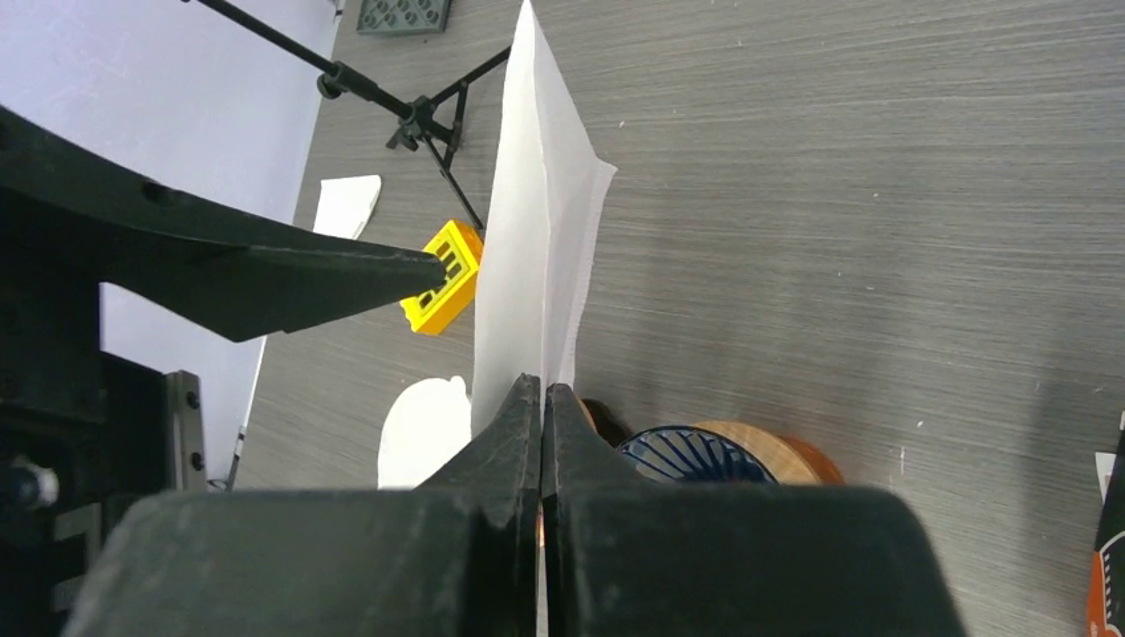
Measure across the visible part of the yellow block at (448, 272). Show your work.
Real span ≈ 11.3 cm
Opposite edges: (423, 332), (468, 226)
Apparent span = √((468 − 423)² + (332 − 226)²) = 115 px
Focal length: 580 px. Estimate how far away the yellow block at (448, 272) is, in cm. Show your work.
Distance = focal length × real span / apparent span = 580 × 11.3 / 115 = 57.0 cm
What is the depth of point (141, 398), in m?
0.17
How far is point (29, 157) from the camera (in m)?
0.12
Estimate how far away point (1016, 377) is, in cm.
33.3
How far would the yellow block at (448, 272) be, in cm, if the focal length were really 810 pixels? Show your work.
Distance = focal length × real span / apparent span = 810 × 11.3 / 115 = 79.6 cm
